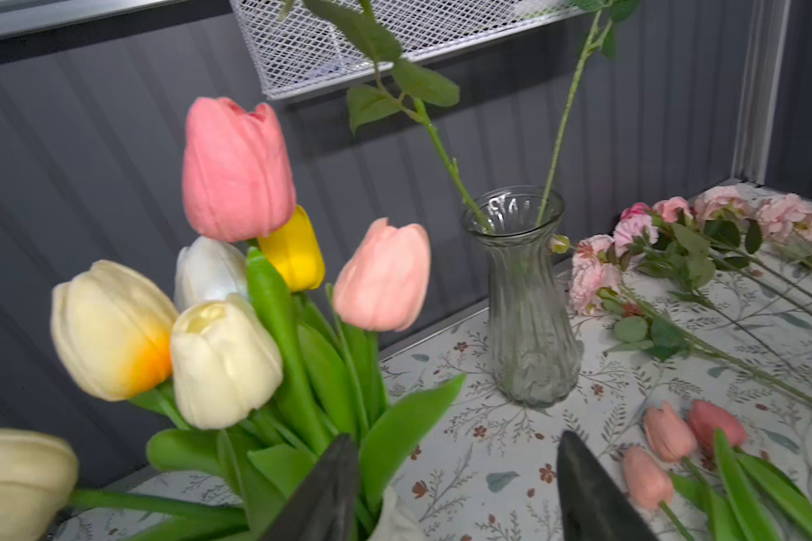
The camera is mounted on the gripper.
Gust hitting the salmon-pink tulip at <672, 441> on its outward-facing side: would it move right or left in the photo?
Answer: left
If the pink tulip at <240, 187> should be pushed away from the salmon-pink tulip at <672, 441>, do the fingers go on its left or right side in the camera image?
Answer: right
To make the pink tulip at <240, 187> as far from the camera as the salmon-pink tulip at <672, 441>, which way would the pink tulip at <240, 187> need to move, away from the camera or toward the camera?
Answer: away from the camera
